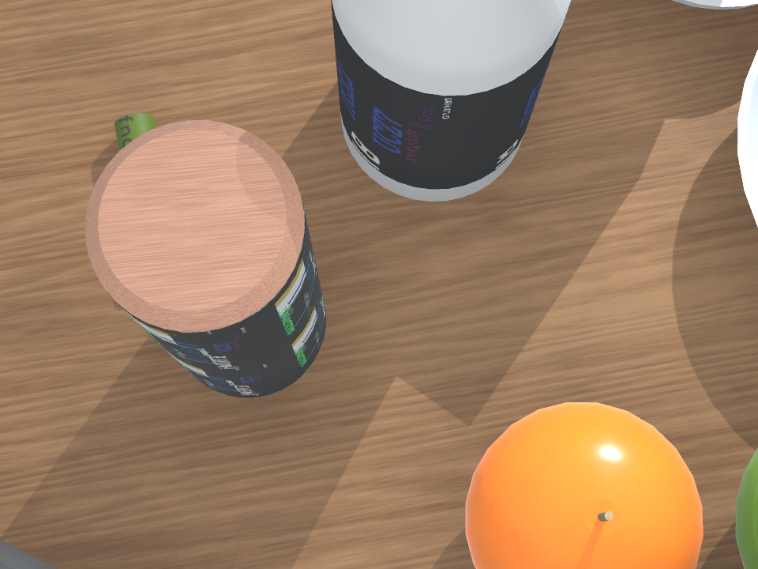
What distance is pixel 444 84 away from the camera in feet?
1.05

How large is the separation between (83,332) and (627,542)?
0.20 m

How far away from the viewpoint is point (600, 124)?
43.3cm

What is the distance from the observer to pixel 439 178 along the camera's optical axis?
399mm

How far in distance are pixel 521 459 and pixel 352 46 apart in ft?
0.42

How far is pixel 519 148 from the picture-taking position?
1.412 ft

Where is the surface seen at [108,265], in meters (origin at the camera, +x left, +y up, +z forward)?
(0.064, 0.004, 0.283)

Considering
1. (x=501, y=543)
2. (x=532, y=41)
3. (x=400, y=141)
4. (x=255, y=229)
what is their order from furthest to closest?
(x=400, y=141) > (x=501, y=543) > (x=532, y=41) > (x=255, y=229)

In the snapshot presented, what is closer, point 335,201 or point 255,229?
point 255,229

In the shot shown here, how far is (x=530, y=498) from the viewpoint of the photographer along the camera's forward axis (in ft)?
1.12

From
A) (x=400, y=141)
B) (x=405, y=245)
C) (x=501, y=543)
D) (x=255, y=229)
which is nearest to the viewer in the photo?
(x=255, y=229)

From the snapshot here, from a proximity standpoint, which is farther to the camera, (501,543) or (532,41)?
(501,543)

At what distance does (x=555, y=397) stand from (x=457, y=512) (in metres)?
0.05

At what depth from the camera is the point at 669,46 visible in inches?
17.29

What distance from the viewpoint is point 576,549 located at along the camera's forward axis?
336 mm

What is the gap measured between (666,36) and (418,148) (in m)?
0.12

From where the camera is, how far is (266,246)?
284 mm

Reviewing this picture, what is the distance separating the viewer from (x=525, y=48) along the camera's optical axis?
311 mm

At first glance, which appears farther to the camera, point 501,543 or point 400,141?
point 400,141

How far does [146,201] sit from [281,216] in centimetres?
3.3

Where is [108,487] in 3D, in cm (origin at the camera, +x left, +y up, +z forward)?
(9.1, -6.8, 40.4)

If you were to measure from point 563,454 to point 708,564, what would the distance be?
9.0 cm

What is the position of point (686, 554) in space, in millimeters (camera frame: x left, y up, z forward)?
(-89, -78, 345)
